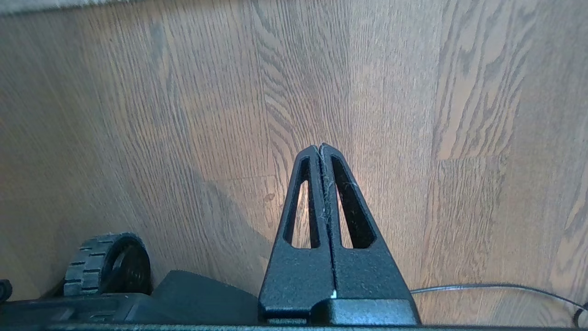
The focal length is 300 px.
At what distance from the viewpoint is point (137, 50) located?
1.326ft

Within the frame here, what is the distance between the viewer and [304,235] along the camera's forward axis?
51.7 centimetres

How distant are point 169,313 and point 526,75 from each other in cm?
57.9

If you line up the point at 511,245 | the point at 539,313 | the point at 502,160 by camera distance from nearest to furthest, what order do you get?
the point at 502,160 → the point at 511,245 → the point at 539,313

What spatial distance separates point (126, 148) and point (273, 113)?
0.781 feet

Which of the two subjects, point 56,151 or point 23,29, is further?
point 56,151

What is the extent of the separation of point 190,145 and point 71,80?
0.186 metres

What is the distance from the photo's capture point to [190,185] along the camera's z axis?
0.485 meters

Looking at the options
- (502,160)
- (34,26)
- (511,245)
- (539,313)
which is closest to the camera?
(34,26)

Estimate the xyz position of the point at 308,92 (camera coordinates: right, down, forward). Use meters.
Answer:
(0.020, -0.108, 0.423)

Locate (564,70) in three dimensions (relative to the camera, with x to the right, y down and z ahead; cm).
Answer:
(37.7, -13.7, 41.0)

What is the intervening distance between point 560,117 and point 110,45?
654 mm

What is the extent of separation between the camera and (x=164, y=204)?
500 mm

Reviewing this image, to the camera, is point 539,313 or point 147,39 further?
point 539,313

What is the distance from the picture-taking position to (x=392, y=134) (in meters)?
0.443

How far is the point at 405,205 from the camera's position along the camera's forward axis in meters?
0.487

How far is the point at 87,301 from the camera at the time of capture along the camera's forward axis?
35.5cm

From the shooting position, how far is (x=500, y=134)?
0.443 m

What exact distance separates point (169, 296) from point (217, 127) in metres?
0.265

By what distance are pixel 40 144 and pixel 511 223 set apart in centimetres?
78.1

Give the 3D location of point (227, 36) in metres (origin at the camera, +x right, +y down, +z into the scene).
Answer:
(-0.091, -0.177, 0.395)

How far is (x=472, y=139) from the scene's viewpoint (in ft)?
1.459
